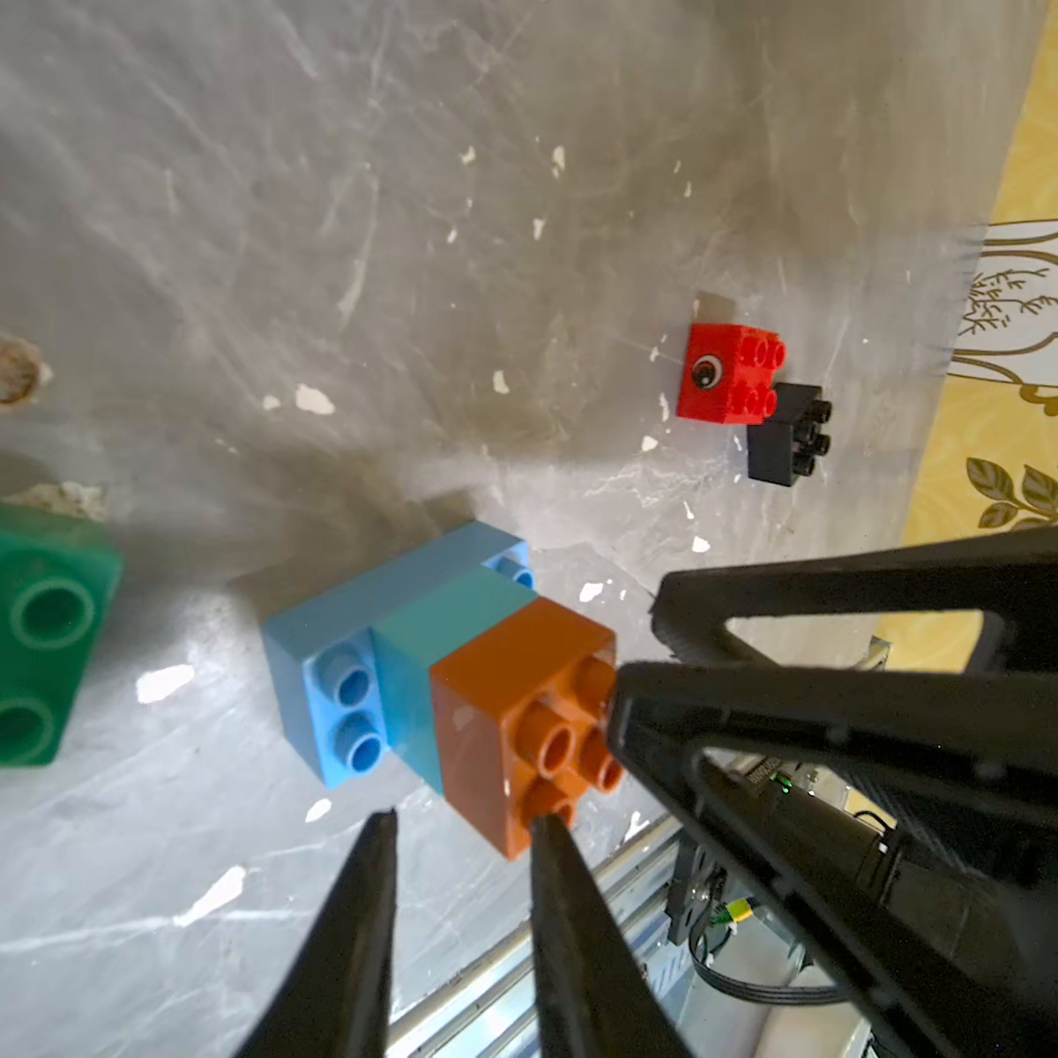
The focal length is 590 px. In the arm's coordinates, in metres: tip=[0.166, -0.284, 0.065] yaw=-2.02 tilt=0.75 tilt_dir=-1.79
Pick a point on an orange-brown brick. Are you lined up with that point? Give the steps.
Orange-brown brick: at (521, 724)
Where the gripper would land if it went straight down: (332, 731)
Gap right in the image ≈ 0.016 m
Gap up in the image ≈ 0.013 m
Image right, in the arm's axes = (cos(yaw), sin(yaw)) = (cos(-2.02), sin(-2.02)) = (-0.434, -0.901)
Image up, in the arm's axes = (-sin(yaw), cos(yaw)) = (0.901, -0.434)
Move = gap right × image right + gap up × image up = 0.016 × (-0.434, -0.901) + 0.013 × (0.901, -0.434) = (0.005, -0.020) m
Goal = tip + move = (0.166, -0.284) + (0.005, -0.020) = (0.171, -0.304) m
Distance to move = √(0.005² + (-0.020)²) = 0.021 m
Lined up (within 0.02 m)? 0.021 ≥ 0.02, so no
